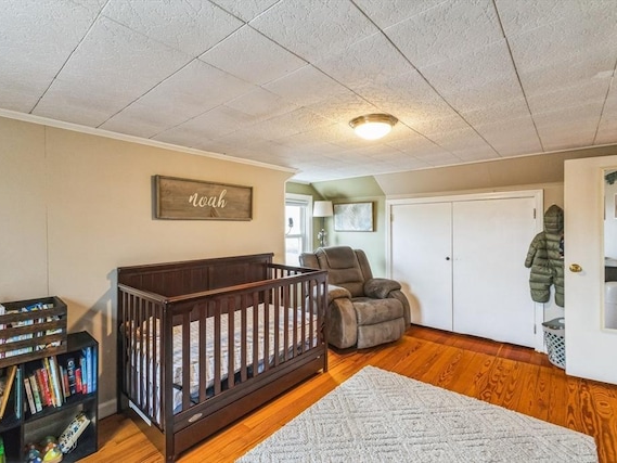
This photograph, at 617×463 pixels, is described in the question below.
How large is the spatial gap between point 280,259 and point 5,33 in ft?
9.07

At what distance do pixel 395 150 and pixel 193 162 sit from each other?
5.81ft

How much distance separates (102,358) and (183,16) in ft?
7.35

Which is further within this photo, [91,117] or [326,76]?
[91,117]

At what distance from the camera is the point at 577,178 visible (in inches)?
102

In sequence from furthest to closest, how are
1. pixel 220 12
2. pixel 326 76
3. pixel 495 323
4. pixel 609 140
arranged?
pixel 495 323 > pixel 609 140 > pixel 326 76 > pixel 220 12

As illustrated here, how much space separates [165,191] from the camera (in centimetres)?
254

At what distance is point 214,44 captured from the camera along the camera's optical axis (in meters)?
1.17

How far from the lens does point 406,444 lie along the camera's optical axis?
1.84 meters

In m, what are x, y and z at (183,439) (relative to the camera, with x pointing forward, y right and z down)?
(1.80, -0.70, 1.17)

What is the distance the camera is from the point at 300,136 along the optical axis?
92.5 inches

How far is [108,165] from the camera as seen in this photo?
2.28 metres

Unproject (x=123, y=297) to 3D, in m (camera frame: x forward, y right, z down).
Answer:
(2.23, -1.29, 0.46)

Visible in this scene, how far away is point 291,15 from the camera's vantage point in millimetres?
1011

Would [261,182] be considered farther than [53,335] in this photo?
Yes

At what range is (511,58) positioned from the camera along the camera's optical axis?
4.12ft

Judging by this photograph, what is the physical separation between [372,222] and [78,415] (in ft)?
12.1

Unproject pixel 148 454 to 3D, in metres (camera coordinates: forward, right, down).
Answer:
(1.82, -0.91, 1.27)

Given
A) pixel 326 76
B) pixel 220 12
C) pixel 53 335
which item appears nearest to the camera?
pixel 220 12

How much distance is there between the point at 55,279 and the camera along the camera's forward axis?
80.6 inches

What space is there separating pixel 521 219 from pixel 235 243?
302 centimetres

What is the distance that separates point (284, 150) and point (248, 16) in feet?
5.78

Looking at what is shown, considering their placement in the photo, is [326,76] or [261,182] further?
[261,182]
